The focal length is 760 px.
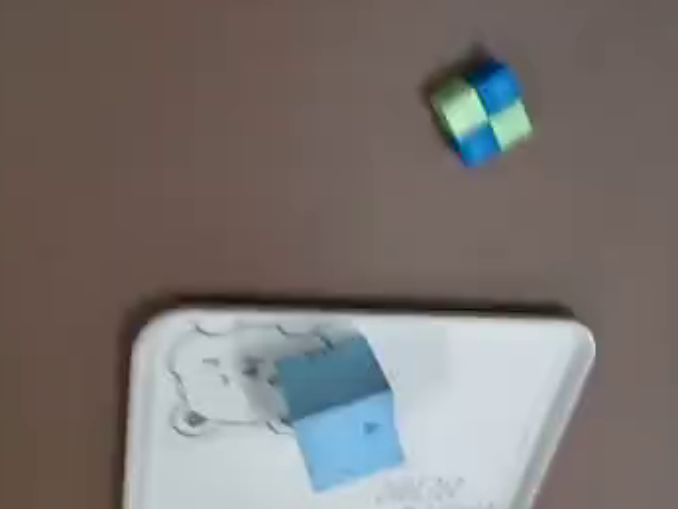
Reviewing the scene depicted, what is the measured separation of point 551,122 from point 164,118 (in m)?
0.217

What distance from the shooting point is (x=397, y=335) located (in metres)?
0.481

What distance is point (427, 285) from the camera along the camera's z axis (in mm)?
473

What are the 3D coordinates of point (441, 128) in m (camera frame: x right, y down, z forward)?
(0.056, -0.069, 0.427)

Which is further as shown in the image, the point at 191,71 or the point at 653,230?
the point at 653,230

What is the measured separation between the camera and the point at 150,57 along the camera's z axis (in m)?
0.373

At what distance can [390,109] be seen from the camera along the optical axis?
0.415 meters

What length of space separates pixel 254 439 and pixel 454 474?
157 millimetres

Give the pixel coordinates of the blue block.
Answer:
(333, 405)

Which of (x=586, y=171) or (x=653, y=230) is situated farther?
(x=653, y=230)

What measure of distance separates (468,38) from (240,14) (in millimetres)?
121

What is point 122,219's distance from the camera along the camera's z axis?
1.335ft

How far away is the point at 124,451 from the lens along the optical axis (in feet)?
1.561

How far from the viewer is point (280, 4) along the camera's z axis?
37.7cm

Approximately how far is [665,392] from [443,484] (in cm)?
18.0

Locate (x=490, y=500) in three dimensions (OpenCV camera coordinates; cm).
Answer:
(11.5, 18.8, 57.3)

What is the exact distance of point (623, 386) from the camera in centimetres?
55.3

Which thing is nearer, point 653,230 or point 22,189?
point 22,189
